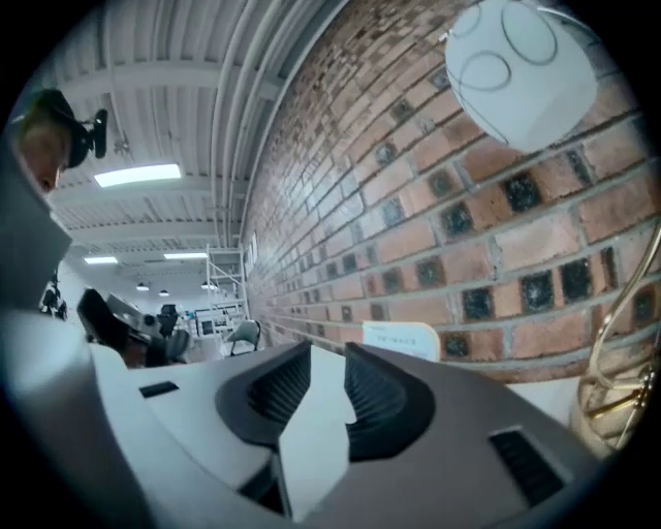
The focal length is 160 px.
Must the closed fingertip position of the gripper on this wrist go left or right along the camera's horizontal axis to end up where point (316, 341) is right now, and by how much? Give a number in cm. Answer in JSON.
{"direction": "left", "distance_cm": 4.5}

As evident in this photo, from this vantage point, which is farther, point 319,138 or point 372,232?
point 319,138

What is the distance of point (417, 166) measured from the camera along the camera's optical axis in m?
0.22

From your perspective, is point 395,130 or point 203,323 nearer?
point 395,130

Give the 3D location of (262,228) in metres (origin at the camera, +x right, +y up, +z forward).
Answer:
(-0.534, 0.257, 1.163)

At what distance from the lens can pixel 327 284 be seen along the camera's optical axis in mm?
465

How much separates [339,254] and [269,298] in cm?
89.6

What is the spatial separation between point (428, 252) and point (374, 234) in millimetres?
118

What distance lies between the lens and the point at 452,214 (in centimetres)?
18.9

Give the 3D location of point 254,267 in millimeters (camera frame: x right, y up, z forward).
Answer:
(-820, -64, 1588)

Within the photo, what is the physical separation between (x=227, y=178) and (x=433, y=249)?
2360mm

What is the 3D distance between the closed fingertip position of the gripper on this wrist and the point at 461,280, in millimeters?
213

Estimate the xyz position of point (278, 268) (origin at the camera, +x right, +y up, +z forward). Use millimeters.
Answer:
(-296, -40, 861)

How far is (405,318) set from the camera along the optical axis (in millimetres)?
264

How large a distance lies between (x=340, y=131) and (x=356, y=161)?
0.14 m

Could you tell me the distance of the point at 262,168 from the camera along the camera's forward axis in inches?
48.34

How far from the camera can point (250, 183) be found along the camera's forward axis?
1805 millimetres

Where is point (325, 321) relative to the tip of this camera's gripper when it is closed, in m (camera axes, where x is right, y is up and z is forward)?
(-0.007, -0.144, 0.379)

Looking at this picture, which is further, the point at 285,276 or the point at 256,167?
the point at 256,167

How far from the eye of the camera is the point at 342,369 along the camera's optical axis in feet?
1.01

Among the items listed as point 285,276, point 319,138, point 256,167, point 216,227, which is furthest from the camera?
point 216,227

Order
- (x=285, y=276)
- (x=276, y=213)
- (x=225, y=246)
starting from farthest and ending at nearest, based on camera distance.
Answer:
1. (x=225, y=246)
2. (x=276, y=213)
3. (x=285, y=276)

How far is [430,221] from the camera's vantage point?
0.22m

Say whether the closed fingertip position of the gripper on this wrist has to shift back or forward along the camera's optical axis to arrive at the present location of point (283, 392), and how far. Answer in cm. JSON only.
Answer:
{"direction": "back", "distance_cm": 3.6}

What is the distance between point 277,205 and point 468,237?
887 mm

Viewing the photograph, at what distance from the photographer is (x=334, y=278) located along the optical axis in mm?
439

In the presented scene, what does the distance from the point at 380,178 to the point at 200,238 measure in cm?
419.6
